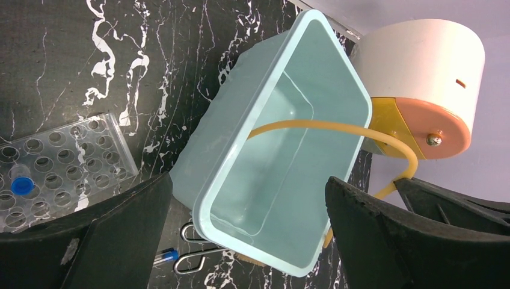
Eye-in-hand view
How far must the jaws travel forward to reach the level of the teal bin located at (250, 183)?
16.0 centimetres in the pointing direction.
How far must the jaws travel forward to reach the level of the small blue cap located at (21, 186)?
2.1 centimetres in the pointing direction.
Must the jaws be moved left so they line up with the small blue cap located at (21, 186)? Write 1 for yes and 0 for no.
1
